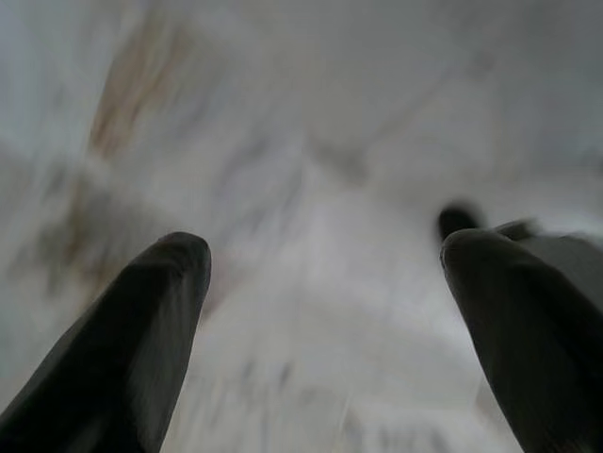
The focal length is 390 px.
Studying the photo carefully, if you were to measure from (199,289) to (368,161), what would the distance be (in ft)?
1.713

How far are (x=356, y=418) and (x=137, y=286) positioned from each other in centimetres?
71.6

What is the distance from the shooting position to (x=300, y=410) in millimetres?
713

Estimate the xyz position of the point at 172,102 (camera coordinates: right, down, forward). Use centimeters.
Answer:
(-23.4, -22.1, 67.6)

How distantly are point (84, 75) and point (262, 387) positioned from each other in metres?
0.718

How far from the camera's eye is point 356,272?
0.629 meters

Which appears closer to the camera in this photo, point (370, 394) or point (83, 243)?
point (370, 394)

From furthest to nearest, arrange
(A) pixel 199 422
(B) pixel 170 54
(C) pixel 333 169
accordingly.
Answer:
(A) pixel 199 422 → (B) pixel 170 54 → (C) pixel 333 169

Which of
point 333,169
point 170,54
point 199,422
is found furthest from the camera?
point 199,422

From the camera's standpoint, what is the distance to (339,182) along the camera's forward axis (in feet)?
1.977

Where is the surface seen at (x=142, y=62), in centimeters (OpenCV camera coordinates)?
(-30.0, -30.4, 70.4)

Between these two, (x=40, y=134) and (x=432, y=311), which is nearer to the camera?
(x=432, y=311)

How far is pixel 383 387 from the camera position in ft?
2.175

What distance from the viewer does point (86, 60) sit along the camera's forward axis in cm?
77.1

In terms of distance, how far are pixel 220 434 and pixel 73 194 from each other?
589mm

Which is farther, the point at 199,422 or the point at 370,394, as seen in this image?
the point at 199,422

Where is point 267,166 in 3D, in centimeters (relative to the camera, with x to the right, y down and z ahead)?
(-6.1, -9.8, 62.2)

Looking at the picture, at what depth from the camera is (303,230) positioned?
631 millimetres

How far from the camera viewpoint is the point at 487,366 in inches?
3.33

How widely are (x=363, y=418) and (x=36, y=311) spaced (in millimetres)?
751

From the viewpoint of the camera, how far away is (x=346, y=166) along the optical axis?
596mm

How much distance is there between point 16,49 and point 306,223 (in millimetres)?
754

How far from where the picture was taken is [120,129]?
2.462ft
